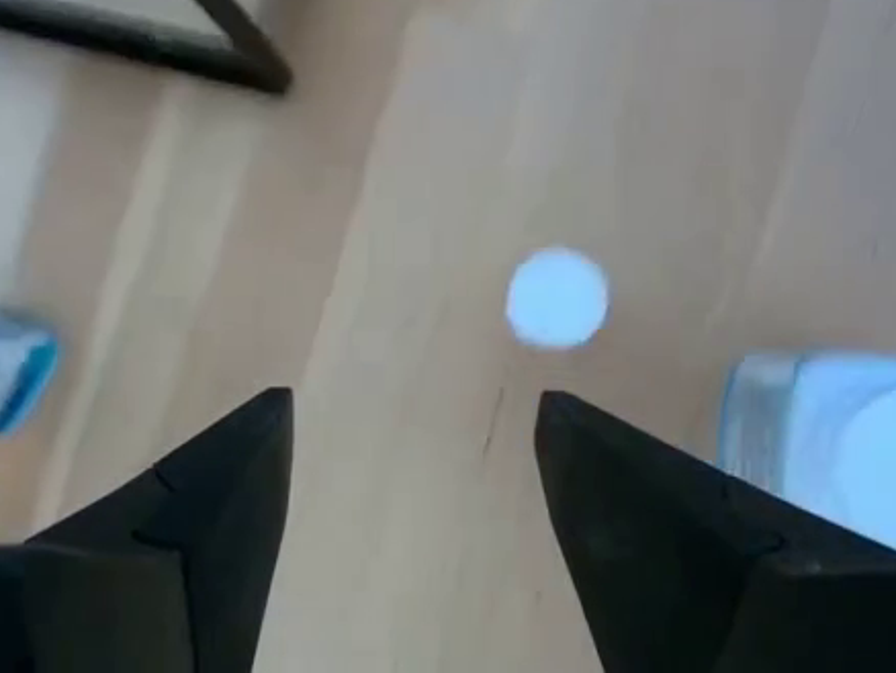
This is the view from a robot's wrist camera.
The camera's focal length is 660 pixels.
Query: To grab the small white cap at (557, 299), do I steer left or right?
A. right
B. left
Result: A.
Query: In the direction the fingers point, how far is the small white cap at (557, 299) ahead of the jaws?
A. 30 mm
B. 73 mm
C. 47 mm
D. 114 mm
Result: B.
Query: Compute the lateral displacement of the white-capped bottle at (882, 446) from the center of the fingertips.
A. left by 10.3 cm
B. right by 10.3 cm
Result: B.
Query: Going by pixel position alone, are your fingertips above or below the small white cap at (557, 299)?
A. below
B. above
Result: A.
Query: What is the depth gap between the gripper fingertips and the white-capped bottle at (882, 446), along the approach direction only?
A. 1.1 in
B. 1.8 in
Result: A.
